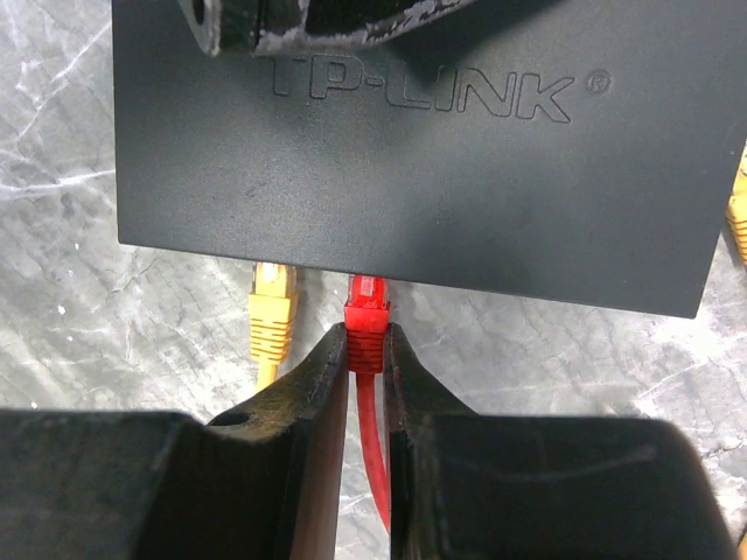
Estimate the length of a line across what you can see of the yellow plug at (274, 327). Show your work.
True size ~ 1.3 cm
Opposite edges: (251, 327), (292, 327)
Size in pixels = 292 - 251 = 41 px
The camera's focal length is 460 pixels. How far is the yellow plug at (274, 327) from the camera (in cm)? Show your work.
Distance = focal length * true size / size in pixels = 460 * 1.3 / 41 = 14.6 cm
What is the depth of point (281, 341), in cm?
14.3
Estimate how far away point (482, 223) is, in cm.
11.8
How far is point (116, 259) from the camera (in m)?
0.16
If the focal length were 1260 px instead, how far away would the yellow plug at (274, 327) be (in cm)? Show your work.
Distance = focal length * true size / size in pixels = 1260 * 1.3 / 41 = 40.0 cm
